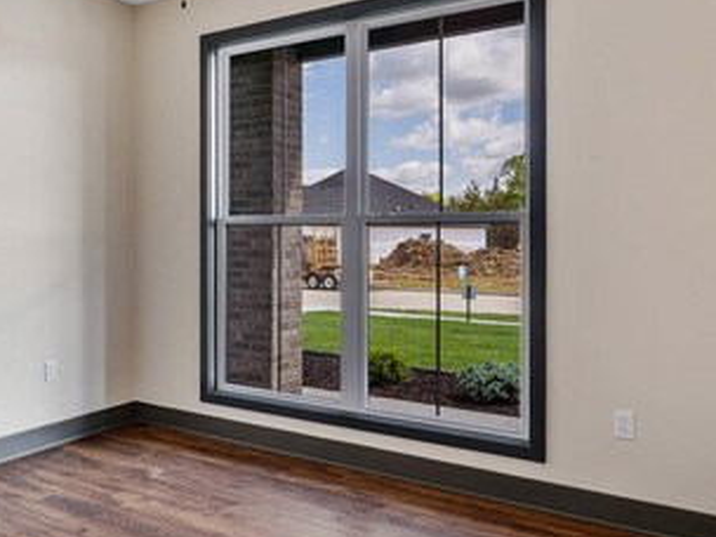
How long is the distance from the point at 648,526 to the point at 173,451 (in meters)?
2.31

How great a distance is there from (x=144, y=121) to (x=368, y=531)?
2852mm

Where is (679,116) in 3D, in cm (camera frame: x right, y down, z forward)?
(123, -61, 320)

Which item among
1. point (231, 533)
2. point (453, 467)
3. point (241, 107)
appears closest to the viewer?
point (231, 533)

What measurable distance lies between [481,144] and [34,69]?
2.43m

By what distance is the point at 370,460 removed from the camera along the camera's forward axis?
3.88 m

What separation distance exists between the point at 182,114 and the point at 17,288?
148 centimetres

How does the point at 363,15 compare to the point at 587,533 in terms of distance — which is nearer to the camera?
the point at 587,533

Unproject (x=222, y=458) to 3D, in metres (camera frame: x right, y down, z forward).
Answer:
(-0.76, 1.04, 3.99)

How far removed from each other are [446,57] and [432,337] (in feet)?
4.60

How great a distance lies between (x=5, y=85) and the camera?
3.65 meters

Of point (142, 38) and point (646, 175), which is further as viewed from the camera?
point (142, 38)

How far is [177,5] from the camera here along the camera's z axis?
4424 mm

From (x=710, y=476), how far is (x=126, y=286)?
3.19m

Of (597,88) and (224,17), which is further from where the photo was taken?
(224,17)

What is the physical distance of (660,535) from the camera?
10.7 ft

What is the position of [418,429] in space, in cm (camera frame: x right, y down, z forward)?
(26, 79, 377)

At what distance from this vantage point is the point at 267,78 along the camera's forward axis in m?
4.37

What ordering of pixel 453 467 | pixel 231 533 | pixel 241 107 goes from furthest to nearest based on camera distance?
pixel 241 107, pixel 453 467, pixel 231 533

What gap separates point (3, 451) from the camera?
368 cm

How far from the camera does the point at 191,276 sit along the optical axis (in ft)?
14.5

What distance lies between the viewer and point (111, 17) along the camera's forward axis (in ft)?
14.4

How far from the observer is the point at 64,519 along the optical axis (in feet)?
9.86
